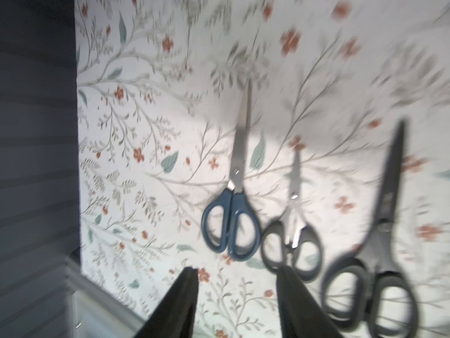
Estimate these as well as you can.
Along where the gripper points, the separation between its tips and the blue-handled scissors located at column 232, row 200 is 10 centimeters.
